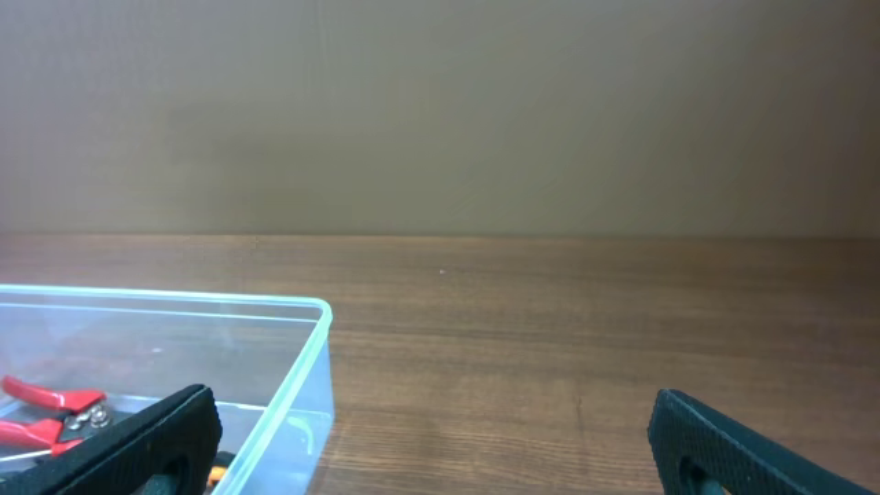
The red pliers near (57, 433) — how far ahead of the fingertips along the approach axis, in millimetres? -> 160 millimetres
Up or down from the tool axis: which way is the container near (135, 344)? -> down
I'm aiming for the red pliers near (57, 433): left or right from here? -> left
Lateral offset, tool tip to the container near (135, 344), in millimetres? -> left: 237 millimetres
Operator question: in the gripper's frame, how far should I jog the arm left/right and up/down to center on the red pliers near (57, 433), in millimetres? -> left: 274 millimetres, then down: 184 millimetres
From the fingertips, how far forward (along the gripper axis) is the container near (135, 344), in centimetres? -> 21.0 centimetres
